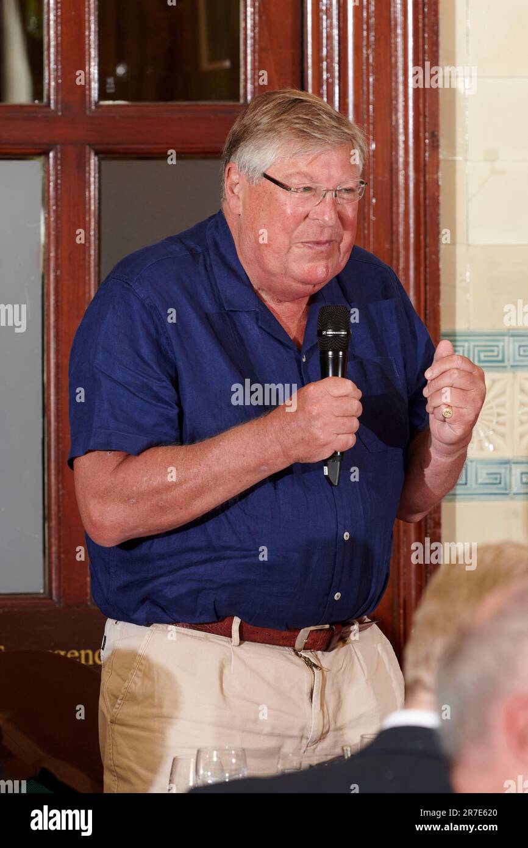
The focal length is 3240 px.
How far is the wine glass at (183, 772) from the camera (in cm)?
439.3
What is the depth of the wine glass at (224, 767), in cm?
439.2
